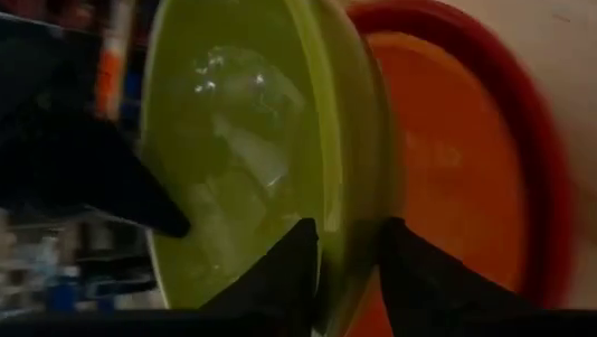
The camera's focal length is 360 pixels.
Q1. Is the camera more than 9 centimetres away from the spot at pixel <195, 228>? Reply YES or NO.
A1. YES

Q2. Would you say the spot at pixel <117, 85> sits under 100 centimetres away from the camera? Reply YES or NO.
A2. NO

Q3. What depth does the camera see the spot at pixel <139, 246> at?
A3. 371.3 centimetres, roughly.

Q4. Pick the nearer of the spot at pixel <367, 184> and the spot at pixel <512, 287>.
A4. The spot at pixel <367, 184> is nearer the lens.

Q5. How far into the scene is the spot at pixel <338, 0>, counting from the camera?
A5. It's about 40.9 centimetres away.

